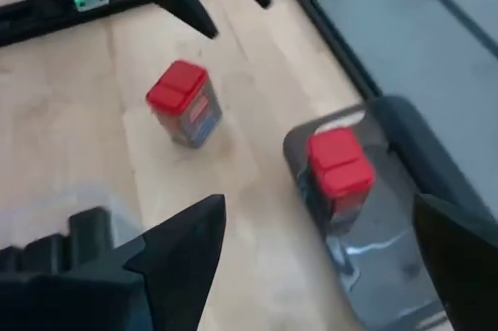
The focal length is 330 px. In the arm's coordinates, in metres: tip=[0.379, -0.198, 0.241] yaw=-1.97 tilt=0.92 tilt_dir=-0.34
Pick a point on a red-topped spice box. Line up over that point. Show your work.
Red-topped spice box: at (180, 98)
Where the gripper would land: (318, 302)
Gap right in the image ~ -0.136 m
Gap up in the image ~ 0.181 m
Image right, in the arm's axes = (cos(yaw), sin(yaw)) = (cos(-1.97), sin(-1.97)) = (-0.389, -0.921)
Image up, in the arm's axes = (-sin(yaw), cos(yaw)) = (0.921, -0.389)
Move = gap right * image right + gap up * image up = -0.136 * (-0.389, -0.921) + 0.181 * (0.921, -0.389) = (0.220, 0.055) m
Goal = tip + move = (0.379, -0.198) + (0.220, 0.055) = (0.599, -0.143) m
Length of the move = sqrt(0.220**2 + 0.055**2) = 0.227 m
Lined up to begin with (within 0.02 m)? 0.227 >= 0.02, so no
